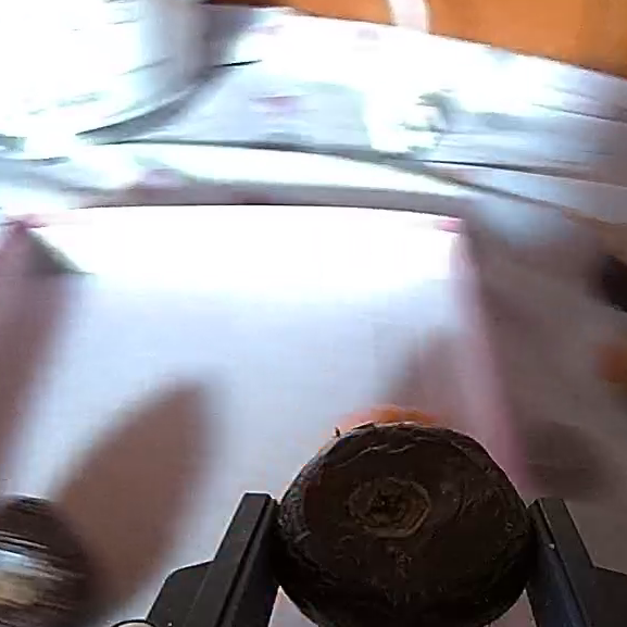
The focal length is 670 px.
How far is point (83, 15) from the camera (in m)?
0.301
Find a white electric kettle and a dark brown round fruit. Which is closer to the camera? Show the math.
White electric kettle: at (76, 26), depth ≈ 30.3 cm
Dark brown round fruit: at (402, 526), depth ≈ 10.5 cm
Compare the depths: 10.5 < 30.3
Closer to the camera: dark brown round fruit
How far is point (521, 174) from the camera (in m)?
0.352
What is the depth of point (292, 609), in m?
0.173
